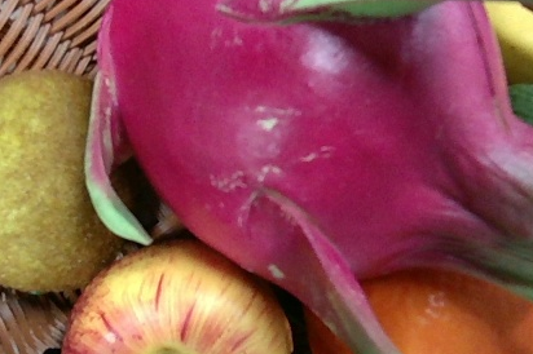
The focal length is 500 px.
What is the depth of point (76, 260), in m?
0.14
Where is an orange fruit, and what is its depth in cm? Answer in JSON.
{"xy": [474, 336], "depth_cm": 13.3}
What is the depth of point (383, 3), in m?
0.09
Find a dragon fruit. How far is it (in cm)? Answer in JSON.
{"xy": [302, 87], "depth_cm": 10.0}
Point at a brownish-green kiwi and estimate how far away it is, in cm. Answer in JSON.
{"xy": [26, 226], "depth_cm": 13.6}
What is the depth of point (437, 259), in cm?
11.8
